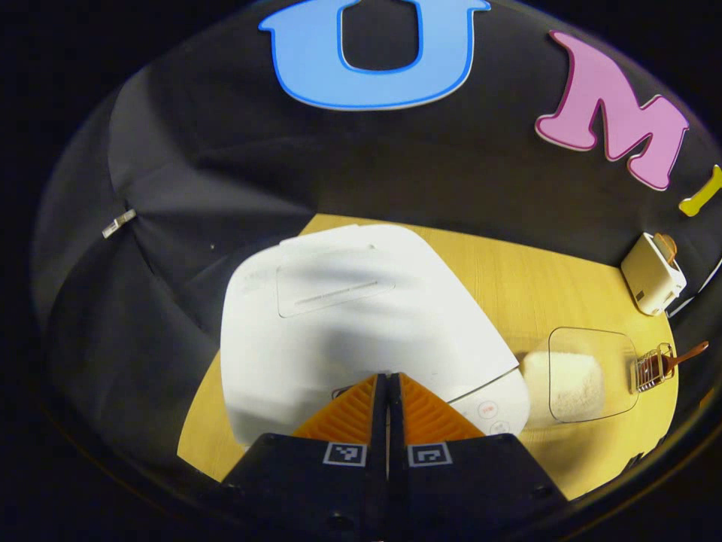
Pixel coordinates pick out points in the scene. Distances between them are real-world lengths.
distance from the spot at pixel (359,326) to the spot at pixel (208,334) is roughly 72.9 centimetres
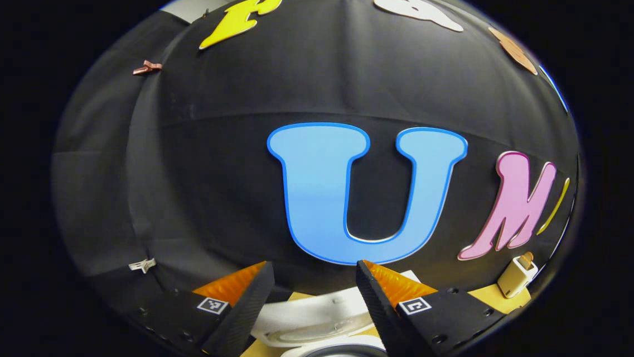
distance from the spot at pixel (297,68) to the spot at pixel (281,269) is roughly 51.3 centimetres
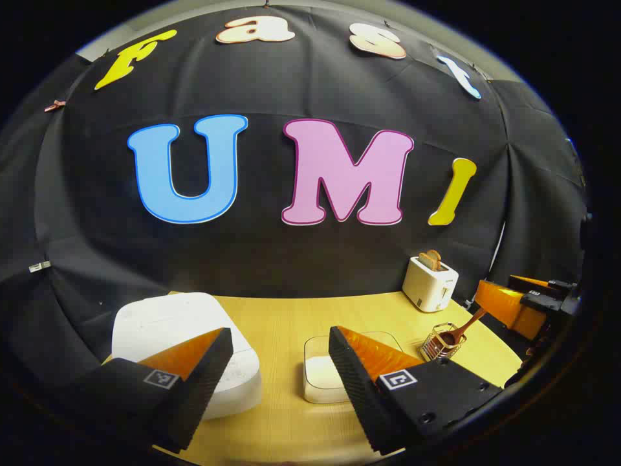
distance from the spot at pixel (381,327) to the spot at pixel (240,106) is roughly 78.2 centimetres
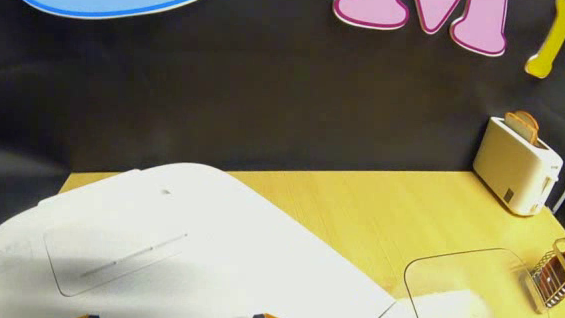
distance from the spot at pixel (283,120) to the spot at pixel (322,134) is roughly 8.0 centimetres
